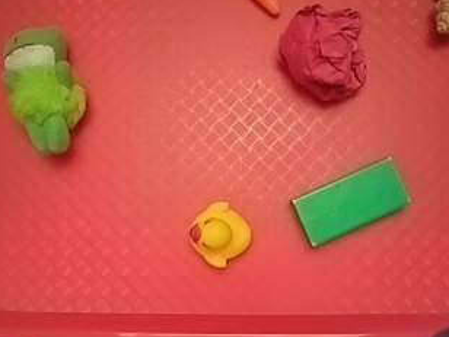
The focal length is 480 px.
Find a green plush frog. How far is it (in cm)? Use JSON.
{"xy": [43, 86], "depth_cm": 27.6}
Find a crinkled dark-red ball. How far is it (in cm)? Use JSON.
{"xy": [322, 50], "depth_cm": 26.6}
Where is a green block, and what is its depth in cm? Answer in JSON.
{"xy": [350, 202], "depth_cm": 28.1}
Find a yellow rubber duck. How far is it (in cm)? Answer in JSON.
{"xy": [220, 234], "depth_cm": 27.8}
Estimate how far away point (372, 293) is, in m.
0.284
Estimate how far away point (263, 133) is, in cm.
29.5
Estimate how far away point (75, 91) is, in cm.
28.6
